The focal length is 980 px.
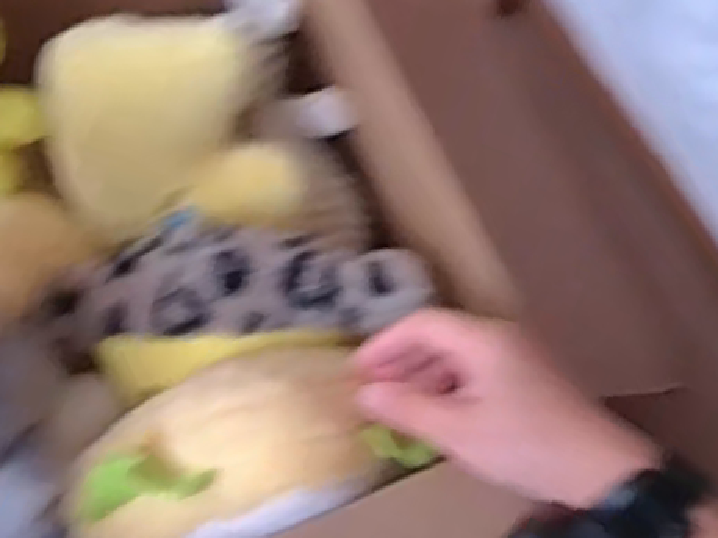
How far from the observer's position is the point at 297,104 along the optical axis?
27.30 inches

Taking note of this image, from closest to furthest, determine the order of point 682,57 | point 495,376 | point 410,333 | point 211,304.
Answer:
point 495,376
point 410,333
point 211,304
point 682,57

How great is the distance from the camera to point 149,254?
568 millimetres

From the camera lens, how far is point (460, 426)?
1.359 ft

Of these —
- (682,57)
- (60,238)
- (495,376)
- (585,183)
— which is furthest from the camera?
(682,57)

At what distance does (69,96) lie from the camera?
0.623 metres

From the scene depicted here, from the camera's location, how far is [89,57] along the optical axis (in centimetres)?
61.8

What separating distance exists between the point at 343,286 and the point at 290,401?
4.02 inches

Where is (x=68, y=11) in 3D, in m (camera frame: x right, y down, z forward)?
(-0.182, -0.160, 0.634)

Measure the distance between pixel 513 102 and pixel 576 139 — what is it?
0.056 meters

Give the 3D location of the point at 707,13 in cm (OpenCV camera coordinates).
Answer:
(29.3, -21.4, 83.2)

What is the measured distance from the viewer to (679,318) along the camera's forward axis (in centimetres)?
68.5

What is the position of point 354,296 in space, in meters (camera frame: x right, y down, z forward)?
(-0.002, 0.016, 0.546)

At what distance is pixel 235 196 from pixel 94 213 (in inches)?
3.87

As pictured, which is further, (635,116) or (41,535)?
(635,116)

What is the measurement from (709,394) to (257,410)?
0.368 metres

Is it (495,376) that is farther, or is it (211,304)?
(211,304)

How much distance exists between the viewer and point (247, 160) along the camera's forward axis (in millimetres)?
616

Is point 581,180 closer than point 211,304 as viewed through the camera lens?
No

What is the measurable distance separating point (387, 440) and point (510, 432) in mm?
88

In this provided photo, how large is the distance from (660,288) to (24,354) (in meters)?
0.424

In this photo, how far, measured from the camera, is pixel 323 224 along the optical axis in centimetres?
70.7

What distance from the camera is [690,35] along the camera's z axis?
822mm
